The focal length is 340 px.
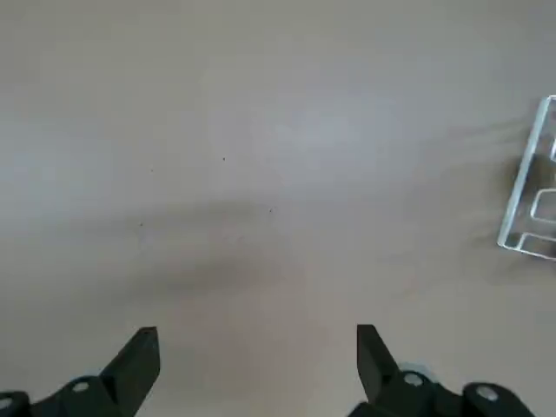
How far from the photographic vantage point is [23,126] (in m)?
0.477

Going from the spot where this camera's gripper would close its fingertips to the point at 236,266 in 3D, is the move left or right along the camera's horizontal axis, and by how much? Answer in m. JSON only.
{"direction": "left", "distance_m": 0.055}

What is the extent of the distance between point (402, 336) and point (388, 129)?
31.9 centimetres

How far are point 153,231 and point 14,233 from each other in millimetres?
205

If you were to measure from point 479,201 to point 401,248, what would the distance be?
0.136 metres

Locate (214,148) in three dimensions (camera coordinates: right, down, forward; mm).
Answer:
(-94, -88, 487)

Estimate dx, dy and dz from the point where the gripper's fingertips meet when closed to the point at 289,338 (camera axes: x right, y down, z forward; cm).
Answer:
(2.5, 14.5, 36.6)

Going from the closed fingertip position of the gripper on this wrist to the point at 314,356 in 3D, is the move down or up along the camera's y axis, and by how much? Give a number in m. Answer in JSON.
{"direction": "down", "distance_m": 0.175}

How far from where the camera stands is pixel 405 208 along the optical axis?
0.502 m

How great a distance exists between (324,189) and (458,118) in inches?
8.73

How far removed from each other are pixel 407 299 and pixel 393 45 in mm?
377

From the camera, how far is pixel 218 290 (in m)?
0.510

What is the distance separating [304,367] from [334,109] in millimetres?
396

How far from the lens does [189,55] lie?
472mm

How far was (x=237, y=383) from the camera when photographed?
0.527m

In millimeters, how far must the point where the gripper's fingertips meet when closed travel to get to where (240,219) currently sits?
349

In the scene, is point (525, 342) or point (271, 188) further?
point (525, 342)

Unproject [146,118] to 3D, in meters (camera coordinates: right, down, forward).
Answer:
(-0.190, -0.131, 0.480)

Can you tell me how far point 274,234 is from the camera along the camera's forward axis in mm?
502

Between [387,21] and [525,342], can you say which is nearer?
[387,21]

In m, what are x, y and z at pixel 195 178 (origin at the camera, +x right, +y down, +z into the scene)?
(-0.121, -0.046, 0.491)

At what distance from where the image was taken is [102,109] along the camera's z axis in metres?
0.477

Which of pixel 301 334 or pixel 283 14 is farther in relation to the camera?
pixel 301 334

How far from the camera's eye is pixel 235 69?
18.72 inches

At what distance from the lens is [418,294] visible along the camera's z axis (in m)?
0.518
